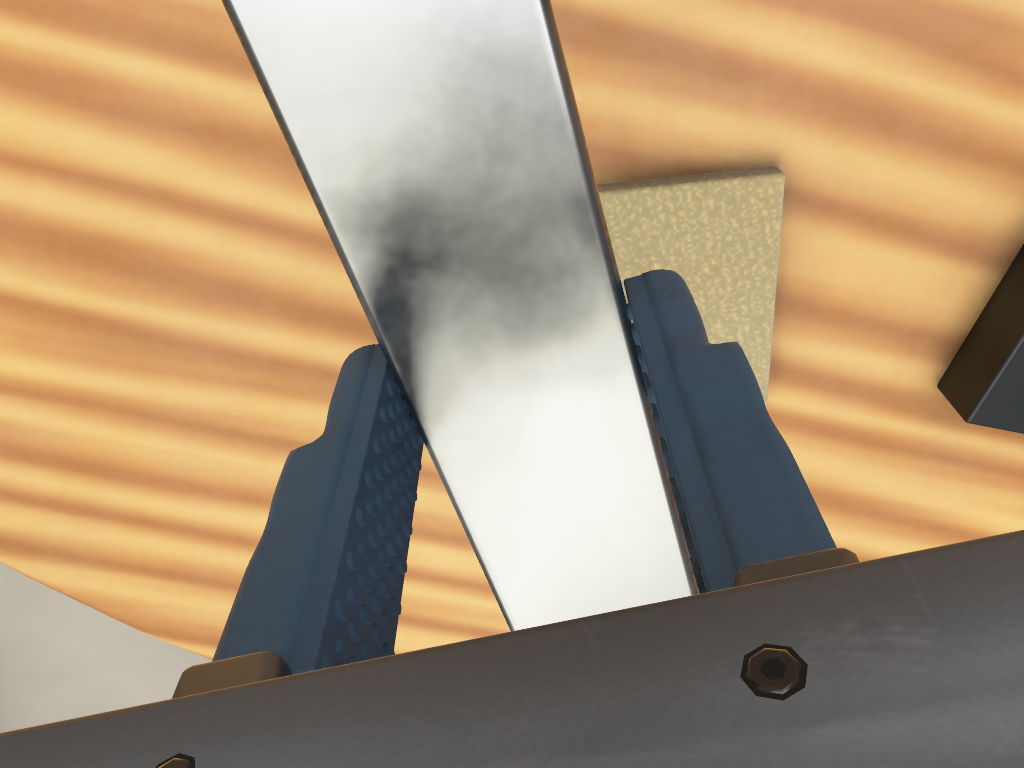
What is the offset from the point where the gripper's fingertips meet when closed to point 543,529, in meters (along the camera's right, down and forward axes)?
(0.005, 0.036, 0.011)

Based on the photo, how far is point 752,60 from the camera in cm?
29.3

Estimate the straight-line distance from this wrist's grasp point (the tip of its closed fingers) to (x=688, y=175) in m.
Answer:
0.189

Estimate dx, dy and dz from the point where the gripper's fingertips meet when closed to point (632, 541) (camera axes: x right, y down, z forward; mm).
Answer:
(24, 39, 13)

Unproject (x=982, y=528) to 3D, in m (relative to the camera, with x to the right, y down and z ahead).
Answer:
(0.247, 0.076, 0.420)

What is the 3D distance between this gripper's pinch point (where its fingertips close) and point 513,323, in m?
0.017

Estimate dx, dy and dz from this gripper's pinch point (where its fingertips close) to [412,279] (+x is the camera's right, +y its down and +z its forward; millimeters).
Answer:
(-18, -11, -21)

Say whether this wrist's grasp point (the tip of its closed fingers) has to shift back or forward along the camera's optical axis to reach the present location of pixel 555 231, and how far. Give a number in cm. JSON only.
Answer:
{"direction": "back", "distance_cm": 2.6}

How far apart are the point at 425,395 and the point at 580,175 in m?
0.049

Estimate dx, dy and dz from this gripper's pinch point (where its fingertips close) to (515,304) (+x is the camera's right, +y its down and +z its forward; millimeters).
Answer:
(-1, -7, -18)

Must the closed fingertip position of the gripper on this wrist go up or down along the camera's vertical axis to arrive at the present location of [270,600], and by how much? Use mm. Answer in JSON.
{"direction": "down", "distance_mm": 33}

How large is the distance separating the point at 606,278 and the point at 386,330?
0.128 ft

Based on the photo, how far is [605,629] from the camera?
0.220ft

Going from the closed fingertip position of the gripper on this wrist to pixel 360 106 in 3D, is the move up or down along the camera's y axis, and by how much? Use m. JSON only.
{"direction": "up", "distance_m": 0.035}

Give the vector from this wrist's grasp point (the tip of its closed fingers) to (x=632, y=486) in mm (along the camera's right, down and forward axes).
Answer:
(22, 27, 4)

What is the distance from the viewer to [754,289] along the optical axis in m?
0.331

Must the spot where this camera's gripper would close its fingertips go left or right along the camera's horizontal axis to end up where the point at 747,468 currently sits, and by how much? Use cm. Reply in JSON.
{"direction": "right", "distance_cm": 2.7}

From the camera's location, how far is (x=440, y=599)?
0.449 metres

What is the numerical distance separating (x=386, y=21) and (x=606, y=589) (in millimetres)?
121

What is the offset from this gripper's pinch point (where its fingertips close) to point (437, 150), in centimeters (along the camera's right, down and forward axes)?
(-1.3, -2.9, -3.3)
